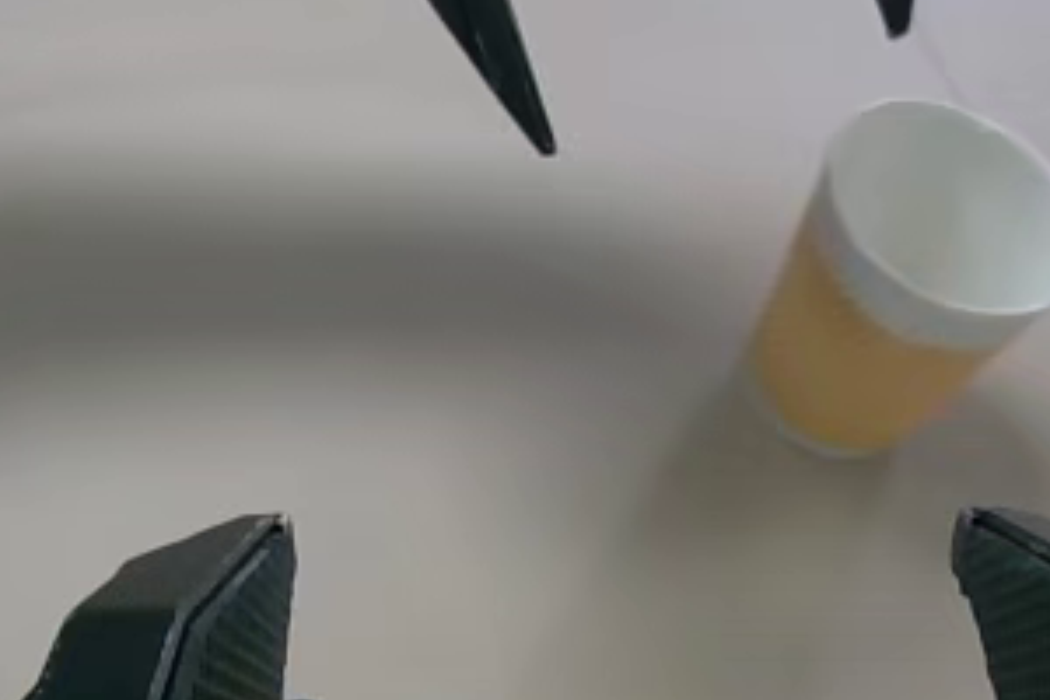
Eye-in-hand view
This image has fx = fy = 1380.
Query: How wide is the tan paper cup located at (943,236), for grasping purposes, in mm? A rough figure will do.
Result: 65 mm
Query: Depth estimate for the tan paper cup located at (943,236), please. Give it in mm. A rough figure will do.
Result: 395 mm
